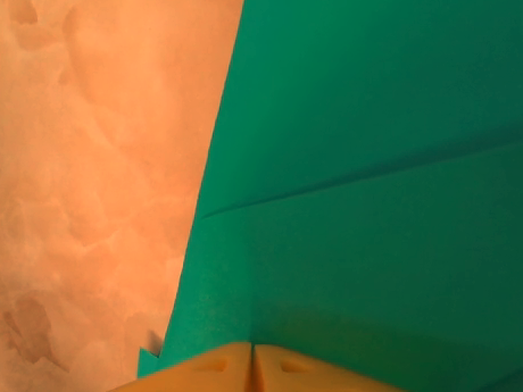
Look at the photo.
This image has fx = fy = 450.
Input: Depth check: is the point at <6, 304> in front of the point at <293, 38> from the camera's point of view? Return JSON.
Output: {"answer": false}
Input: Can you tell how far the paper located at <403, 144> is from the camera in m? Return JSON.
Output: {"answer_m": 0.064}
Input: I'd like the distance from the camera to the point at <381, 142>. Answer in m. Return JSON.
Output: {"answer_m": 0.066}
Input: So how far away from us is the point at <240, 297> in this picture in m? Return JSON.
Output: {"answer_m": 0.090}
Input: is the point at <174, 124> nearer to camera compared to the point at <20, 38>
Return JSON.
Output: {"answer": true}
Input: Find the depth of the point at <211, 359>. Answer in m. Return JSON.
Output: {"answer_m": 0.080}
